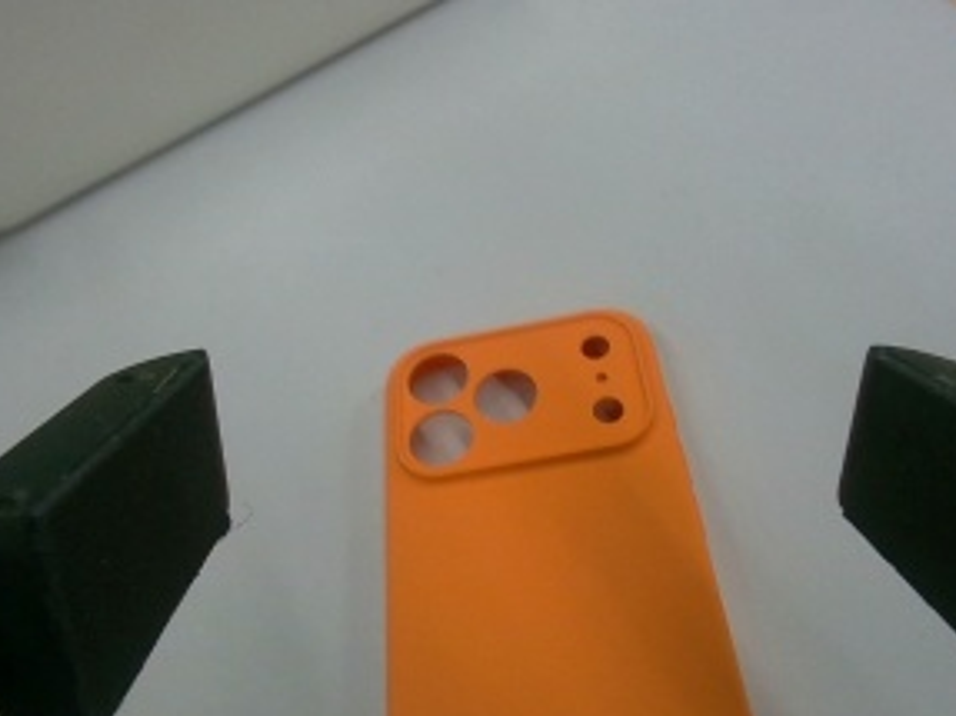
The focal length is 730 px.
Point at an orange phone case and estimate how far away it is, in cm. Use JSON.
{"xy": [567, 694], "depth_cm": 15.1}
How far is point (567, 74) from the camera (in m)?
0.286
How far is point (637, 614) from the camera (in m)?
0.156
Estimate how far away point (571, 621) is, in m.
0.159
